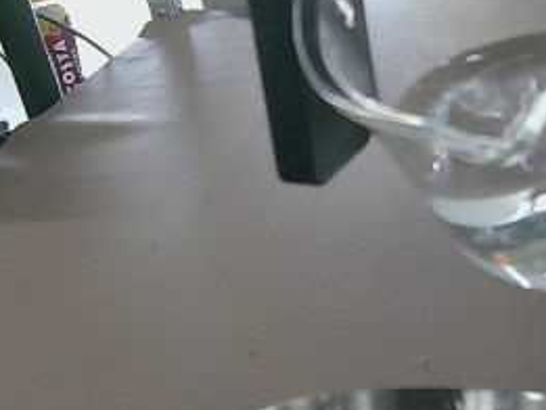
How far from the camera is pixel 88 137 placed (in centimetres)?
90.6

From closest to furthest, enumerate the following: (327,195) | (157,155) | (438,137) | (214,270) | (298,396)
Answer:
(438,137)
(298,396)
(214,270)
(327,195)
(157,155)

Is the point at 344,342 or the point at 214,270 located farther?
the point at 214,270

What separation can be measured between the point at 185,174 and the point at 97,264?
0.462 feet

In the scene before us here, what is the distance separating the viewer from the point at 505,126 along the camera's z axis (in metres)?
0.130

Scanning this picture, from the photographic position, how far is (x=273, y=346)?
52.1 cm

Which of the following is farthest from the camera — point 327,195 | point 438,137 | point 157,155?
point 157,155

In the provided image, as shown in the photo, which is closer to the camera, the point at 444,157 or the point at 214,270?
the point at 444,157

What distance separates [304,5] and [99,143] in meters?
0.764

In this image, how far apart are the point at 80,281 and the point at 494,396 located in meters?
0.527

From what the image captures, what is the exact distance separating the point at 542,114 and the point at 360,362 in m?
0.373

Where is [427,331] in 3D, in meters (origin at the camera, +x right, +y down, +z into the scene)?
(0.081, 0.066, 0.503)

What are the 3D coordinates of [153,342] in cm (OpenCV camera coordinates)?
(-6.7, 7.7, 55.1)

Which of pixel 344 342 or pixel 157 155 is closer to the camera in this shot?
pixel 344 342

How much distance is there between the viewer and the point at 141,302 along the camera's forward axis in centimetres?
59.6

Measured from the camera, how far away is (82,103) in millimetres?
1007

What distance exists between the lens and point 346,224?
0.638 meters

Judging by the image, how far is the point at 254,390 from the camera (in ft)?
1.600

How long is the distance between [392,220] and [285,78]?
19.28 inches

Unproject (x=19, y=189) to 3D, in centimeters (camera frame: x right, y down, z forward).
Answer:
(-20.5, -1.2, 81.5)

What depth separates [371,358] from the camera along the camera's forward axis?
1.612ft

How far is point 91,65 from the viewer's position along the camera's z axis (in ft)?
4.047

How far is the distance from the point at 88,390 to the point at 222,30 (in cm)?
73.1
